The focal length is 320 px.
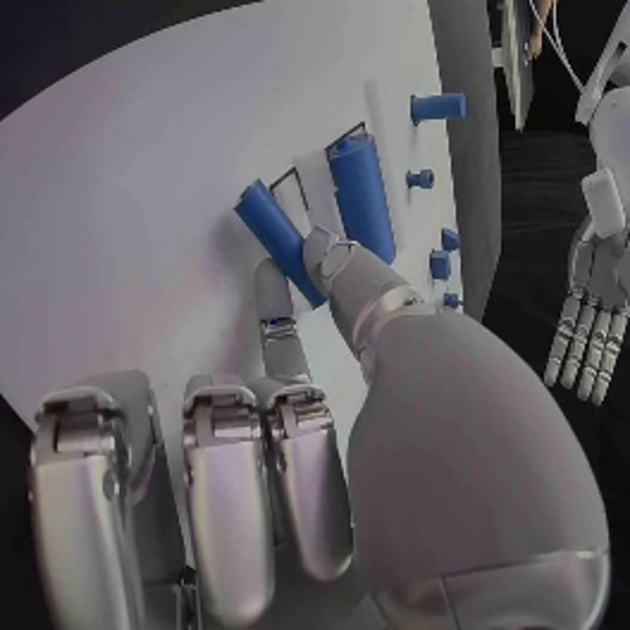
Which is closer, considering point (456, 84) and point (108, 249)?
point (108, 249)

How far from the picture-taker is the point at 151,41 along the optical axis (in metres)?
0.099

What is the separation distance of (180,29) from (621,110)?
34.5cm

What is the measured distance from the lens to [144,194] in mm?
106

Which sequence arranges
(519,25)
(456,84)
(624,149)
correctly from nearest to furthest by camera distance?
(624,149) < (456,84) < (519,25)

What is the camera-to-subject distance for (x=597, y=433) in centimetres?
59.2

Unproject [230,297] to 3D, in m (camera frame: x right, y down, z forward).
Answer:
(-0.037, -0.007, 0.138)

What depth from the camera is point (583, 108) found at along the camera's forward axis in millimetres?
223

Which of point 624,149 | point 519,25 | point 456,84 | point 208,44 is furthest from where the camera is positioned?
point 519,25

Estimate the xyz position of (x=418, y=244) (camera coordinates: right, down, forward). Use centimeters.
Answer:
(9.2, -5.2, 27.5)

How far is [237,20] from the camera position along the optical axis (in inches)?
4.86

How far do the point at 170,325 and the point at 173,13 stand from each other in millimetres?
101

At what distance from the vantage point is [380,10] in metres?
0.202

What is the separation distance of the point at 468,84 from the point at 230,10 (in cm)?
41.6

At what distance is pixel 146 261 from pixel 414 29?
0.907ft

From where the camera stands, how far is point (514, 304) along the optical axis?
971mm

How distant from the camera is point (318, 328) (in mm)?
185

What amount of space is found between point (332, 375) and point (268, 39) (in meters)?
0.155

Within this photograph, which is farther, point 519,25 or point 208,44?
point 519,25

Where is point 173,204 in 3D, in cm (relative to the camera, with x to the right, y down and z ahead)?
(-5.4, -3.4, 11.4)

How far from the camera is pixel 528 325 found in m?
0.890

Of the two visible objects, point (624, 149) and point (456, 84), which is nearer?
point (624, 149)

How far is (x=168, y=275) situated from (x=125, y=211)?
0.025 m
